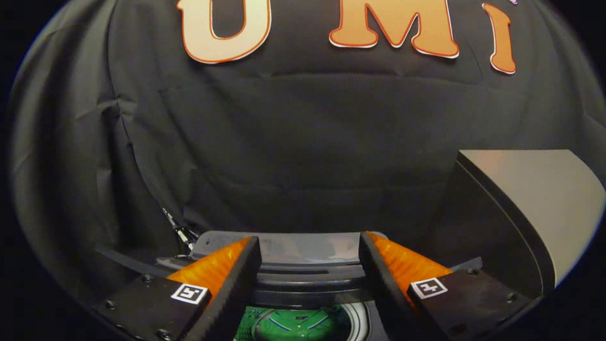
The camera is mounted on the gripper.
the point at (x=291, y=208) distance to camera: 709 mm.
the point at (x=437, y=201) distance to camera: 655 mm.
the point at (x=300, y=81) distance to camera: 472 mm.
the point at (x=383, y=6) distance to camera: 318 mm.
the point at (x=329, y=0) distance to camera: 327 mm.
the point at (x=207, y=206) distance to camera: 754 mm.
